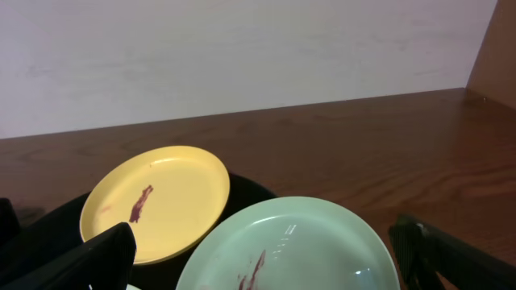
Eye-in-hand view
Operator: From where the fingers are now, what move reaches the pale mint-white plate @ x=294, y=244? Give all three directions. Report lengths in cm.
Robot: Right 4.0cm, down 13.9cm, forward 13.5cm.
